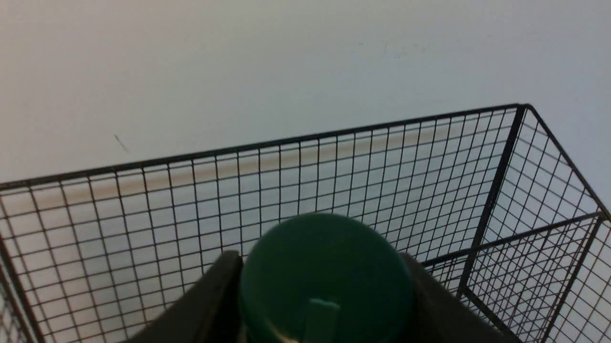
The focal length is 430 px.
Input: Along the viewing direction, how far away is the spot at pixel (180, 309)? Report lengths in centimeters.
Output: 8.6 centimeters
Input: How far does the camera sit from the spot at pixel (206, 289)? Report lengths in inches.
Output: 3.7 inches
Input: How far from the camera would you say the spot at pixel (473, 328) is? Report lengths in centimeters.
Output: 7.8 centimeters
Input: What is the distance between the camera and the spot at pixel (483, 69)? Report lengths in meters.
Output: 0.372 meters
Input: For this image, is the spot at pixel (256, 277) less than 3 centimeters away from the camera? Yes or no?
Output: no
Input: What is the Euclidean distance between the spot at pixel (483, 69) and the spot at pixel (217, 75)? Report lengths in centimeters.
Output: 22.8 centimeters
